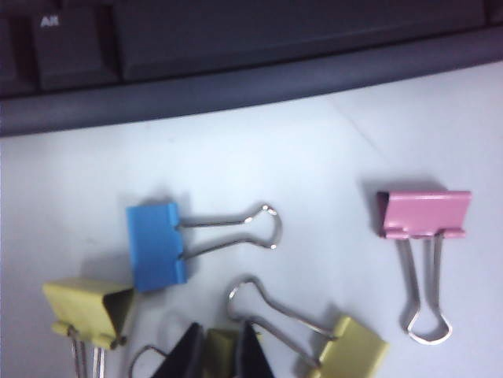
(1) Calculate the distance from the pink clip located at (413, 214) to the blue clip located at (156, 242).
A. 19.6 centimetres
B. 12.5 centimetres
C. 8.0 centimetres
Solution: C
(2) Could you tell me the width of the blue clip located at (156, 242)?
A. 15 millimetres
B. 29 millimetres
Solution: A
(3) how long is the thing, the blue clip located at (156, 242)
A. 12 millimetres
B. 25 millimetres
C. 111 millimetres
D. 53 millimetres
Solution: B
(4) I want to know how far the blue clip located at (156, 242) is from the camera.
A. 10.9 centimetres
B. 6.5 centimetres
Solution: A
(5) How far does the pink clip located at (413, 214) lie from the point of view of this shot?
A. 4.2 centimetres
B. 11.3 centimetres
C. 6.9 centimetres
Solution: B
